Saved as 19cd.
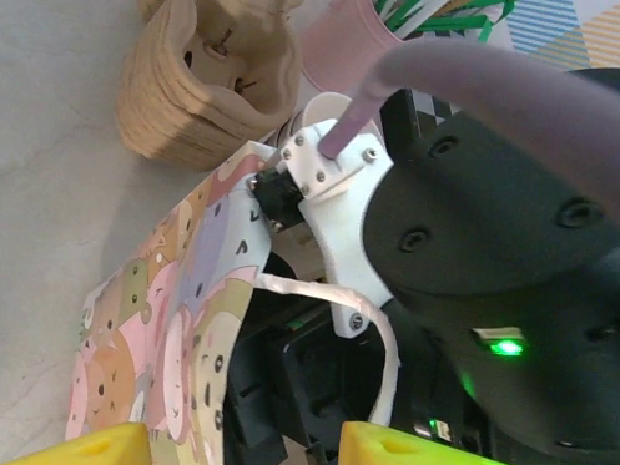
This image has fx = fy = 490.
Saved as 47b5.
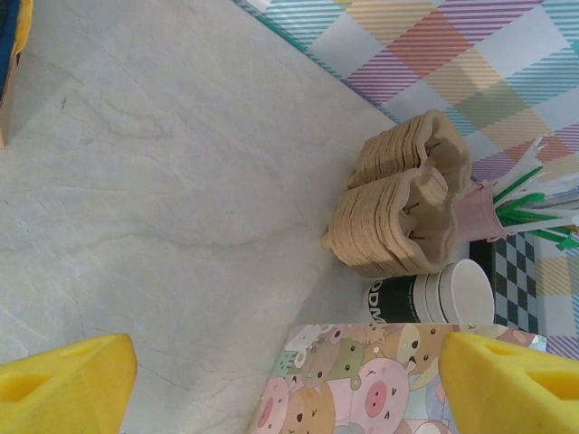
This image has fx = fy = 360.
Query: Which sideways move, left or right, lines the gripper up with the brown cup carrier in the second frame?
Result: right
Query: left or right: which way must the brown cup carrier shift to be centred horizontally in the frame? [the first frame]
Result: right
